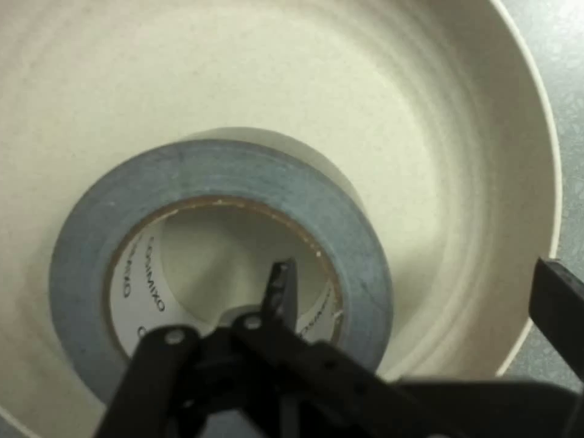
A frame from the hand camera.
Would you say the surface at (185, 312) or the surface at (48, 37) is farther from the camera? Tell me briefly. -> The more distant is the surface at (185, 312).
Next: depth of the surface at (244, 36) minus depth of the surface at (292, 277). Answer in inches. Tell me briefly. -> About 1.3 inches further away.
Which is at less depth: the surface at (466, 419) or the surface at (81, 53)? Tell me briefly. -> The surface at (466, 419) is closest.
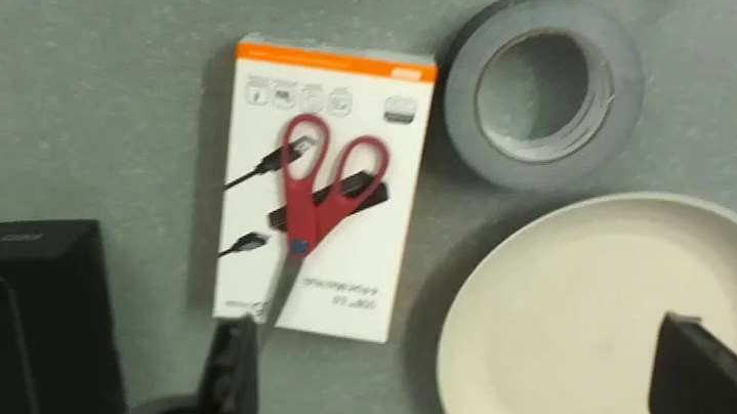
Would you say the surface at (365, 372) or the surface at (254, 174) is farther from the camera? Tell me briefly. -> The more distant is the surface at (365, 372).
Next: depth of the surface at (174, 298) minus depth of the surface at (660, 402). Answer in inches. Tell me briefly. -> About 16.9 inches further away.
